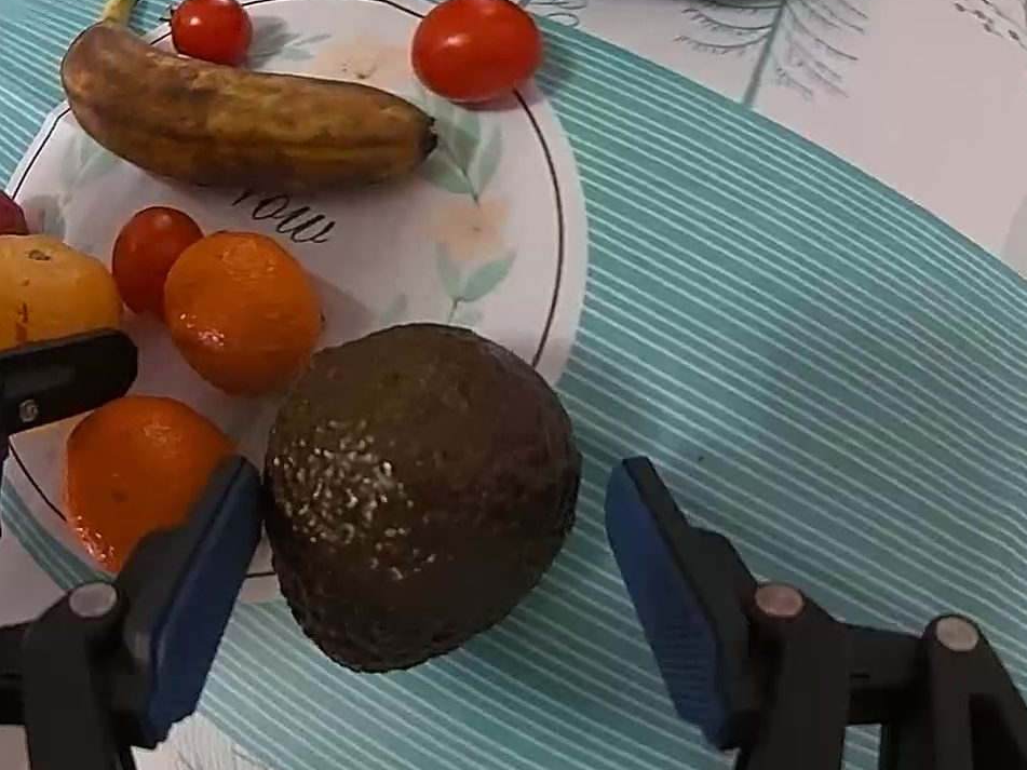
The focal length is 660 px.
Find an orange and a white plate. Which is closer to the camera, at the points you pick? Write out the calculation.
Orange: at (242, 305), depth ~ 14.3 cm
White plate: at (475, 241), depth ~ 17.7 cm
Comparison: 14.3 < 17.7
Closer to the camera: orange
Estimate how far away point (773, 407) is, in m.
0.151
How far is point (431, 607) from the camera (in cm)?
10.1
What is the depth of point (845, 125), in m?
0.175
